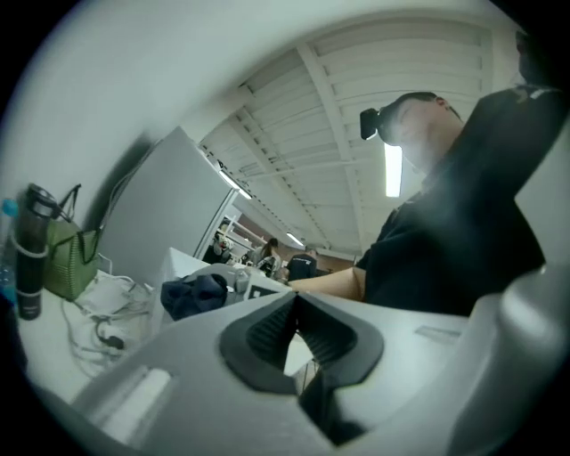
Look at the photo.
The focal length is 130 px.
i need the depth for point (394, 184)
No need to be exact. 1.4 metres.
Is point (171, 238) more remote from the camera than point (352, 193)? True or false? False.
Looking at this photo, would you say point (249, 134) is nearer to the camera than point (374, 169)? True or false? False.
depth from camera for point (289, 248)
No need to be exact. 4.6 metres.
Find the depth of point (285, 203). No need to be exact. 3.7 metres.
